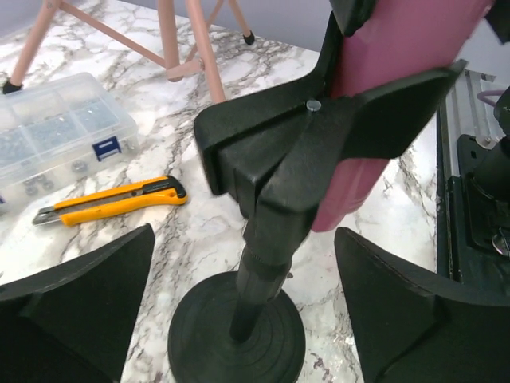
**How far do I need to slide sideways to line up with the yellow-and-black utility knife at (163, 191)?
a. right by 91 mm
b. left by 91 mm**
b

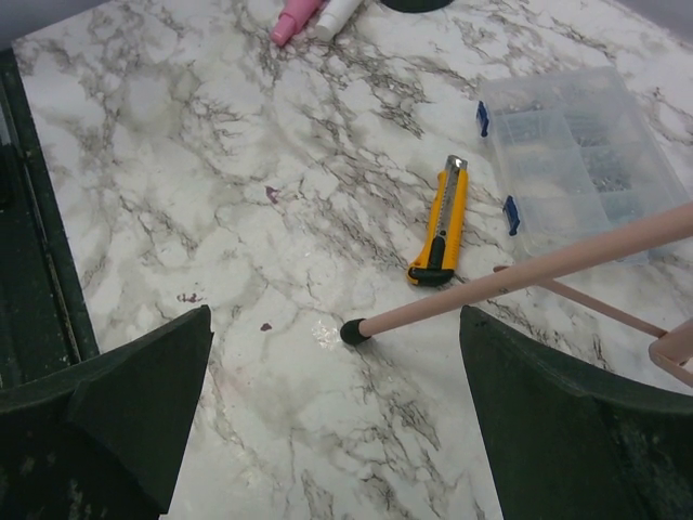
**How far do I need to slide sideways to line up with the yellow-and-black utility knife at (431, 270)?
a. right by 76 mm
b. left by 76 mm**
a

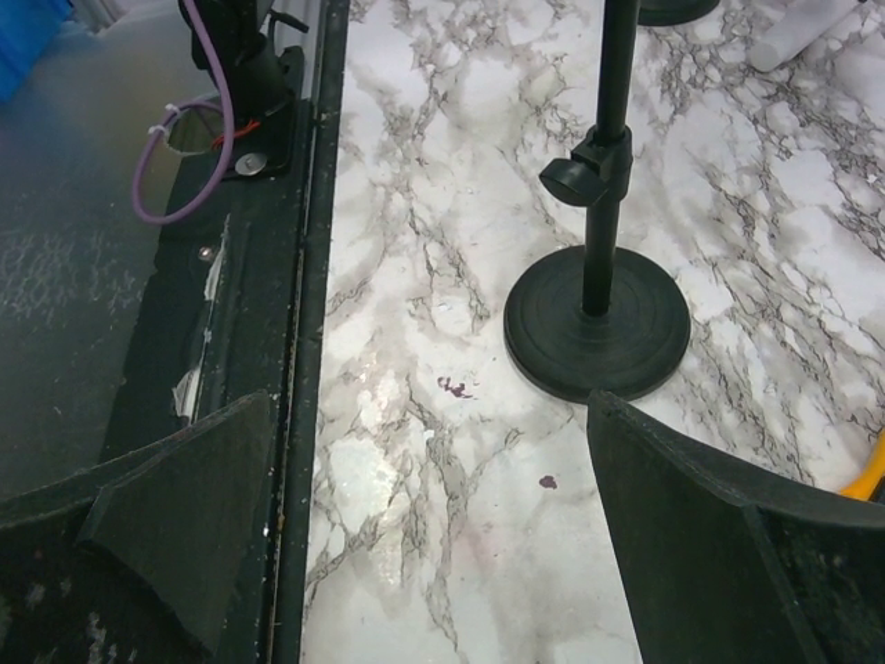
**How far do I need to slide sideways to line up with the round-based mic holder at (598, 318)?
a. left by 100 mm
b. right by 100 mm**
b

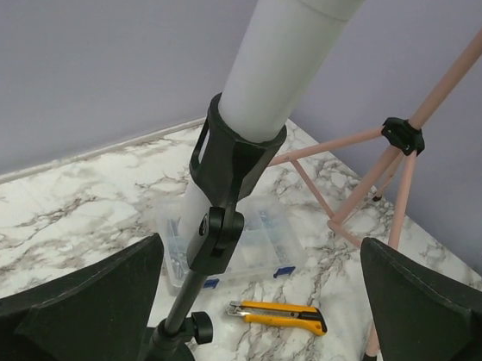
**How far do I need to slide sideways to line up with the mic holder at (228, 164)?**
Left by 17 mm.

